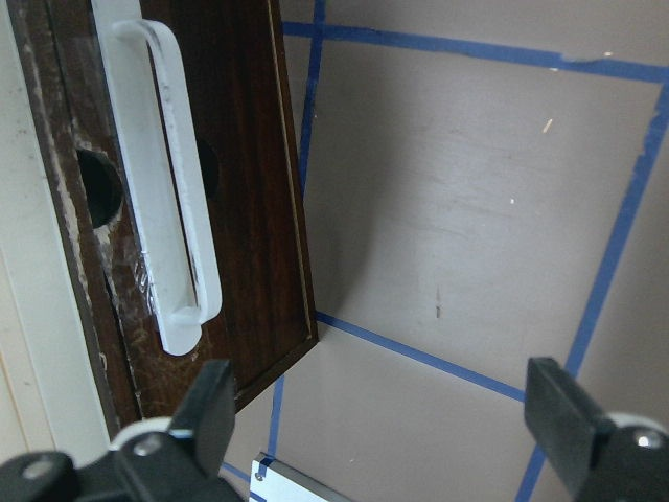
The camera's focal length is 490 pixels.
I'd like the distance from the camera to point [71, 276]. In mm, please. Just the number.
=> 236
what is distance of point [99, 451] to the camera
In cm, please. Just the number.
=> 25
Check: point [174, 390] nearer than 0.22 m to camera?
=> No
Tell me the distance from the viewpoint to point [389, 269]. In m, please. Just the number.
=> 0.40
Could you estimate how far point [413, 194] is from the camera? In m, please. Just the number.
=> 0.37
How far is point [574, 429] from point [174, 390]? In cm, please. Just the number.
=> 24
